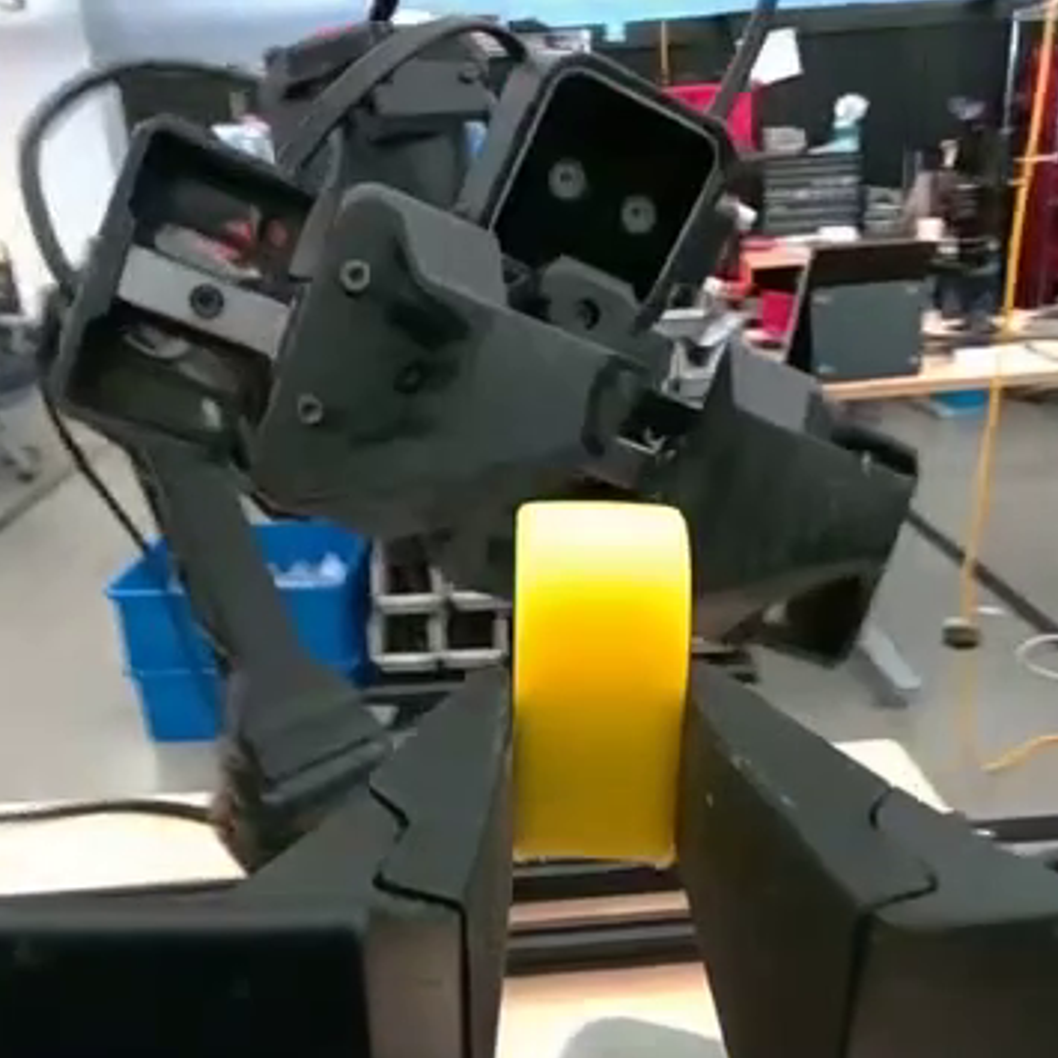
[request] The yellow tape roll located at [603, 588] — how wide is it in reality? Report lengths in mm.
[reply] 17
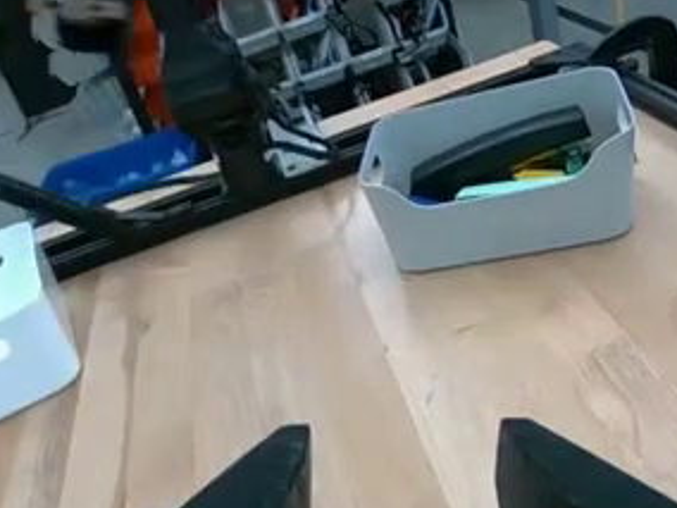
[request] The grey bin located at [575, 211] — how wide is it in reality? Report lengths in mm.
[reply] 182
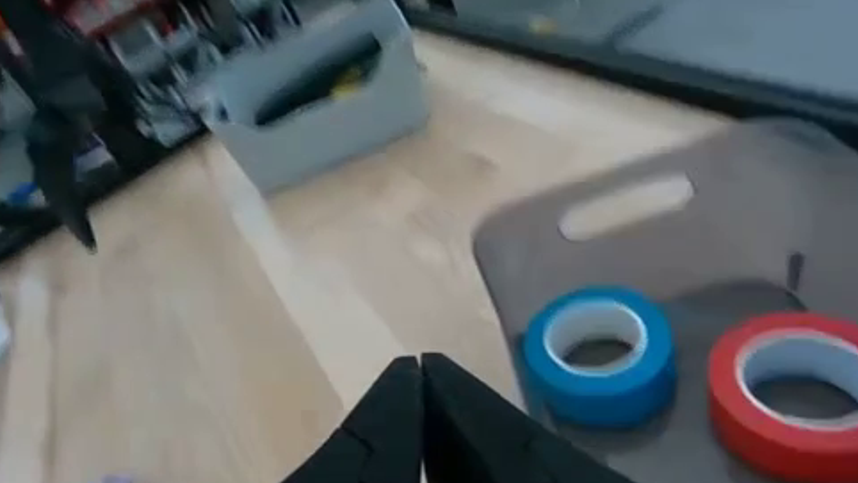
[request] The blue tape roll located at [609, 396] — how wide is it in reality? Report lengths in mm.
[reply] 60
